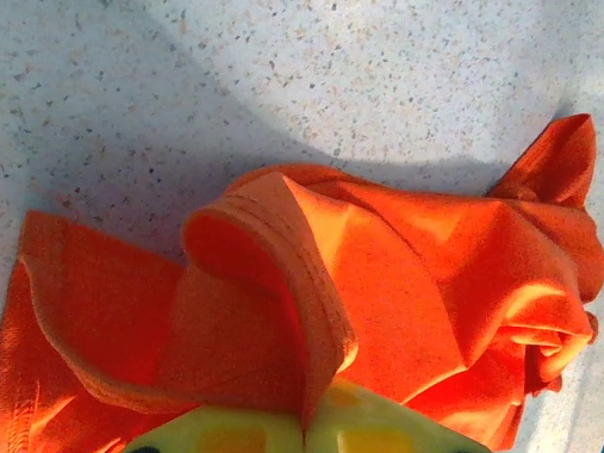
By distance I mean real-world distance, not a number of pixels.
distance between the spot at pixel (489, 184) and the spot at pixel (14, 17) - 0.308 m
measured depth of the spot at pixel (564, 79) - 0.375 m
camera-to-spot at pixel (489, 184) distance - 0.348 m
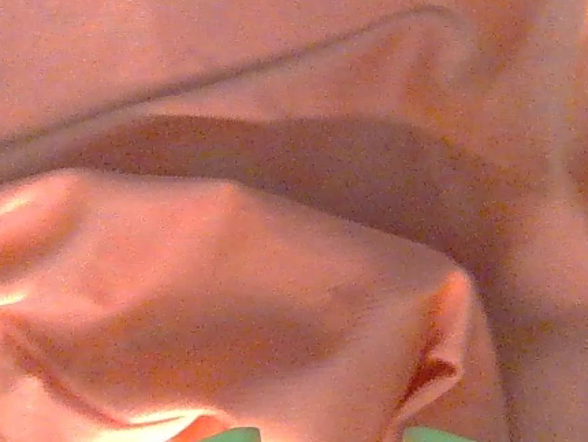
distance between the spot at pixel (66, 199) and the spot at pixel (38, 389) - 0.070 m
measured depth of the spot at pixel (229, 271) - 0.177 m
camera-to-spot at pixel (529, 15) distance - 0.201 m
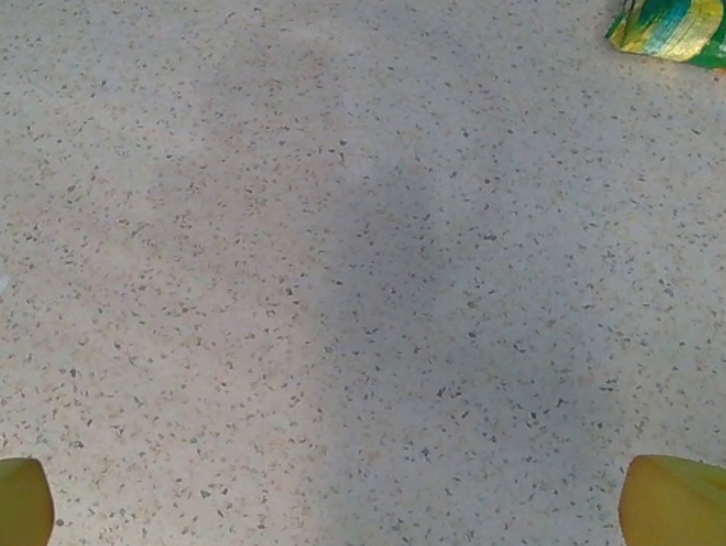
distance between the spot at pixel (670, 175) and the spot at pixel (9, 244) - 0.400 m
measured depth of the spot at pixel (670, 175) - 0.371 m
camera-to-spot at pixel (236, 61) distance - 0.400 m
